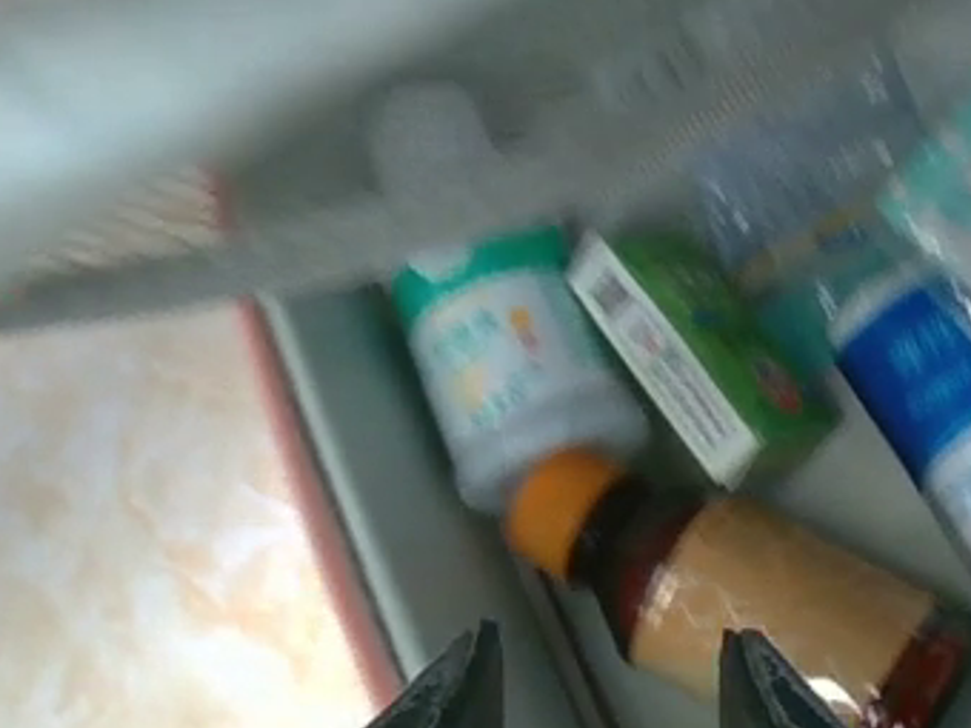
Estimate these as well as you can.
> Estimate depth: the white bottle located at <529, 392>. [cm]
26.7 cm
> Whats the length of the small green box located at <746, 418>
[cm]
6.4 cm
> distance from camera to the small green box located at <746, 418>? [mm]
259 mm
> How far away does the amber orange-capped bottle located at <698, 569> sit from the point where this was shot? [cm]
24.8 cm
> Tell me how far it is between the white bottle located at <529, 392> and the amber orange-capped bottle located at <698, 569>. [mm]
54 mm
